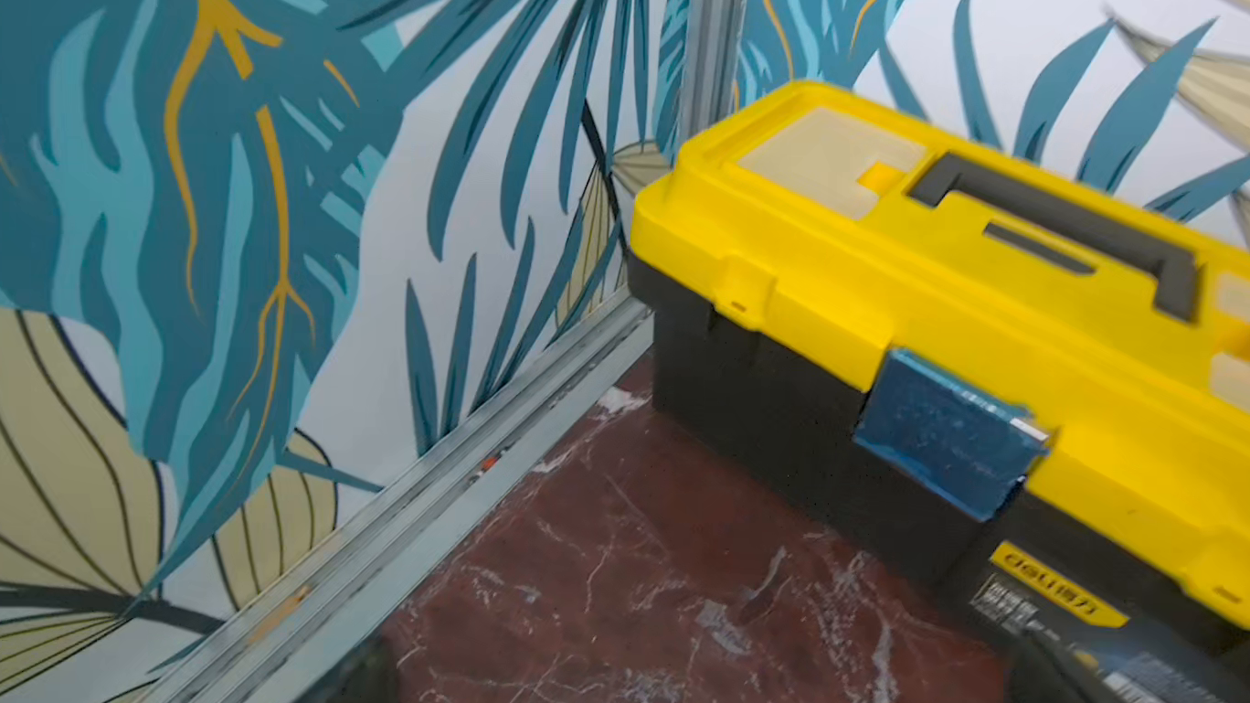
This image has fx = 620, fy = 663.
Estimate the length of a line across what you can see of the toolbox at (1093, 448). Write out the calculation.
True size ≈ 20.3 cm
Opposite edges: (1018, 634), (1184, 228)
Apparent size = √((1184 − 1018)² + (634 − 228)²) = 439 px
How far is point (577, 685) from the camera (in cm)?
29.3
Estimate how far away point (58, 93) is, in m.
0.193
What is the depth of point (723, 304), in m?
0.292
